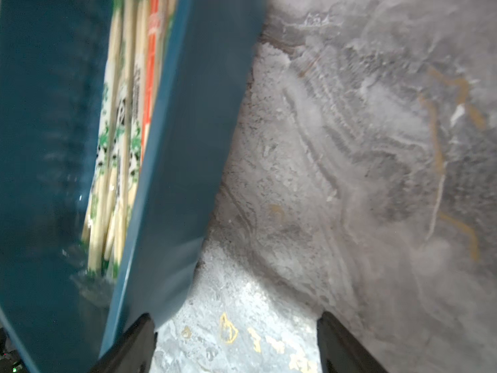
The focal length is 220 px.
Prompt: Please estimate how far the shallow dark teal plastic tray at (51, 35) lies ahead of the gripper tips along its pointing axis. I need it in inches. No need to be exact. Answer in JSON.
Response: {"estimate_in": 5}

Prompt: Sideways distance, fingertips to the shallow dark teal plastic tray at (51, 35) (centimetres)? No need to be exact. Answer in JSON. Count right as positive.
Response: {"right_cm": -13}

